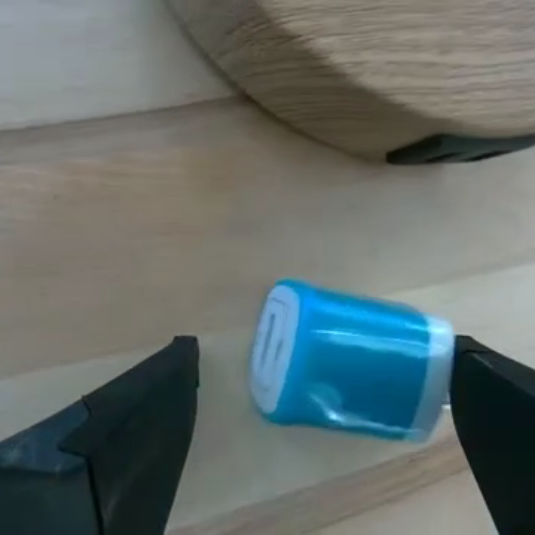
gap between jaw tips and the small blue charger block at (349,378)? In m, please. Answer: Close to 0.021 m.
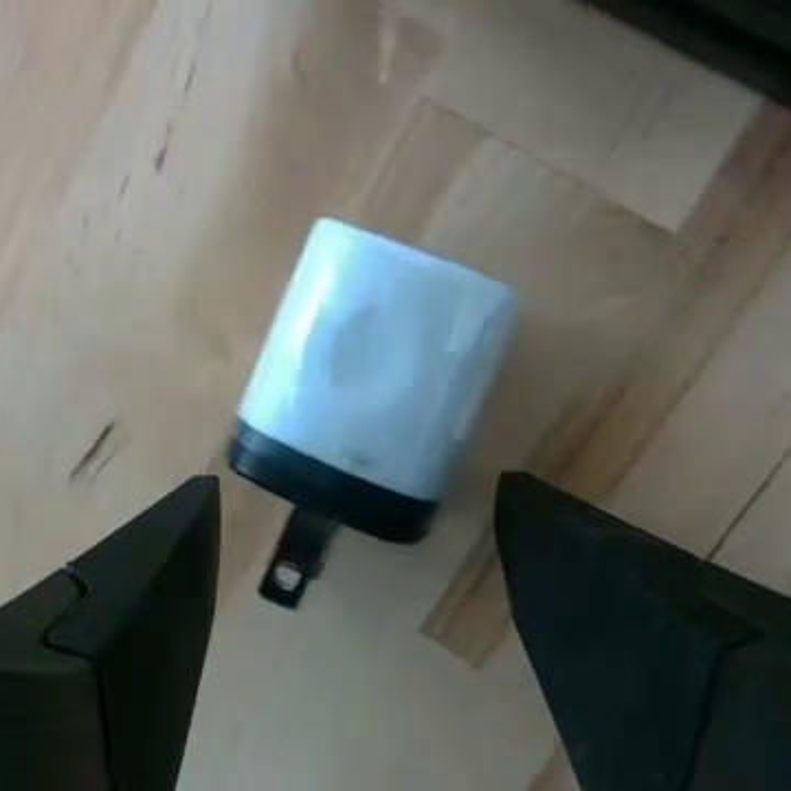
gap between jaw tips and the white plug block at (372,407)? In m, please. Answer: Close to 0.026 m.
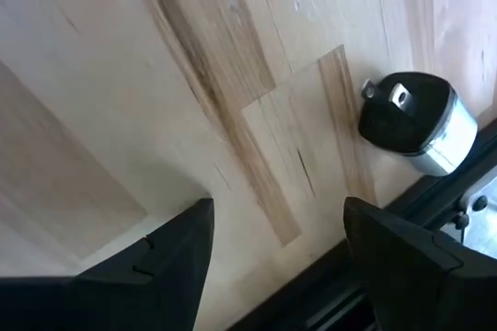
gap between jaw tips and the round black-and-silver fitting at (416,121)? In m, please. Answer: Close to 0.055 m.
